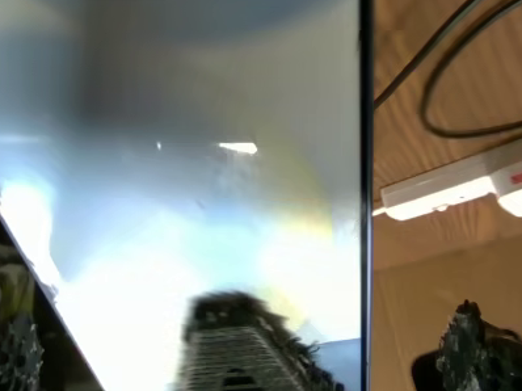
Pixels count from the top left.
vertical aim offset for the phone seen at [147, 72], gripper frame: up: 58 mm
distance from fingertips to the white adapter seen at [514, 171]: 351 mm
sideways move to the phone seen at [147, 72]: left: 15 mm
